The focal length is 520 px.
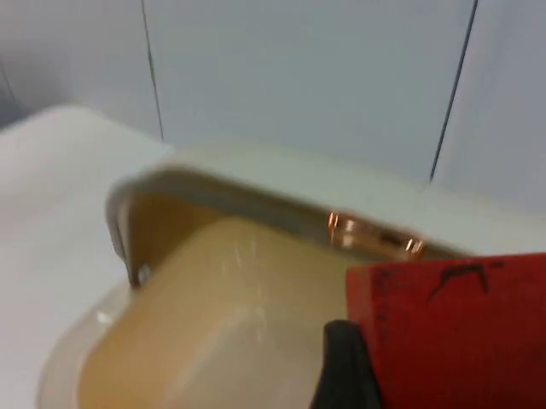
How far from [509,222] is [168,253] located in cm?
33.1

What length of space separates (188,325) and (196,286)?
0.114 feet

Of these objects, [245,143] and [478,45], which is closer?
[478,45]

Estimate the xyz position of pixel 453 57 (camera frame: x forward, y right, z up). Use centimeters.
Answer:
(45.2, 15.6, 14.0)

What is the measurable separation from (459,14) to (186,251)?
29.4 cm

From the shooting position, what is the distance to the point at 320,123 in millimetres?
578

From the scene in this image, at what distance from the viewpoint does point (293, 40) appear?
53.7 cm

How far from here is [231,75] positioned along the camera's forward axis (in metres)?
0.615

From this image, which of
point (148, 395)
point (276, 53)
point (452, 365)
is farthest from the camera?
point (276, 53)

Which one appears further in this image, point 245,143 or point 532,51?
point 245,143

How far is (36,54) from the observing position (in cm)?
83.8

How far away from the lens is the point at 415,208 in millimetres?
554

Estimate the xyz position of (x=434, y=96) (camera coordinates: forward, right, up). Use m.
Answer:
(0.482, 0.150, 0.113)

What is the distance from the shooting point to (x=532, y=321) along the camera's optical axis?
0.090 meters

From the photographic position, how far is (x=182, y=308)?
43.0 cm

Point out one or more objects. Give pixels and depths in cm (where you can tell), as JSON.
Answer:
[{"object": "metal clasp", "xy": [375, 234], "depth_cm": 23.7}, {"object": "box", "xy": [214, 324], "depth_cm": 46.8}, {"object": "red block", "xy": [452, 333], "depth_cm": 9.1}, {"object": "raised lid", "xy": [257, 200]}]

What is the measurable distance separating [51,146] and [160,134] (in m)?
0.153

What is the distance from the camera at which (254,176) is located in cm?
67.9
